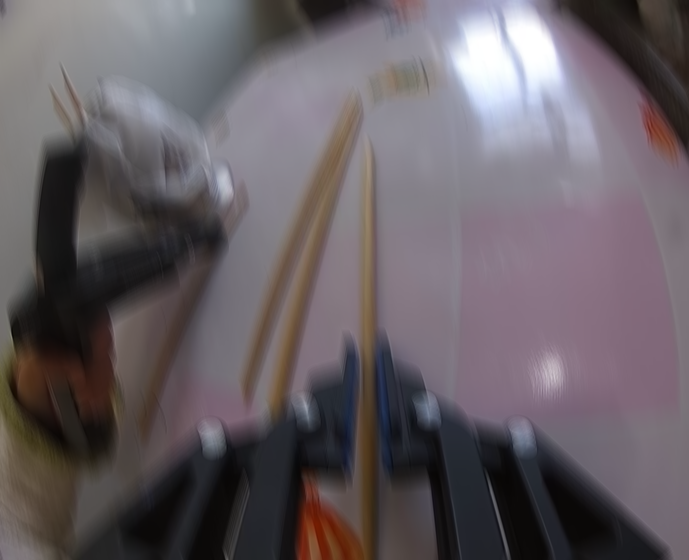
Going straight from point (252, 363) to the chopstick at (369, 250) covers 90 mm.
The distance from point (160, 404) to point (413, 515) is 213 mm.
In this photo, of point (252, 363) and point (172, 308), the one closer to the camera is point (252, 363).
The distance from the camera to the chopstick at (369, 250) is 153 mm.
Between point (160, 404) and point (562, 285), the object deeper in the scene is point (160, 404).
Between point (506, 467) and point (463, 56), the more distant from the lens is point (463, 56).
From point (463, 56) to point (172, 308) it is 339 mm.
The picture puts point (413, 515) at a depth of 91 mm.
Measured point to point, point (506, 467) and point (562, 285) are 76 mm apart.
